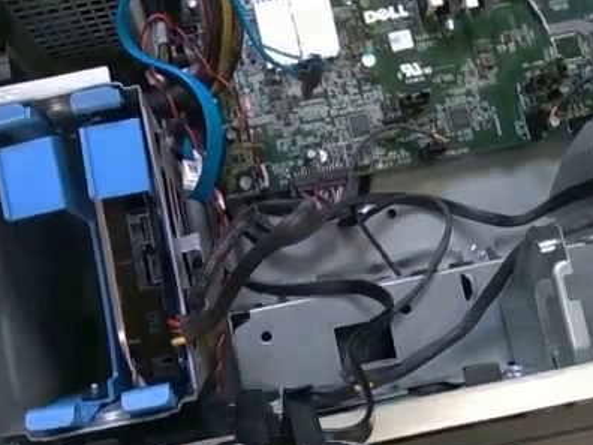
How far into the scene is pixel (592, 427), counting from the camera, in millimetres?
191

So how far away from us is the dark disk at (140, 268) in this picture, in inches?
7.9

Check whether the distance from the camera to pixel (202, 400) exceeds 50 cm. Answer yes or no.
No

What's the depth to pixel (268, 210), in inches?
13.3

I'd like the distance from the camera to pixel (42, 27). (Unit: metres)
0.260

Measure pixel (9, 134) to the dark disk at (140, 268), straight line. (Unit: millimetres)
68

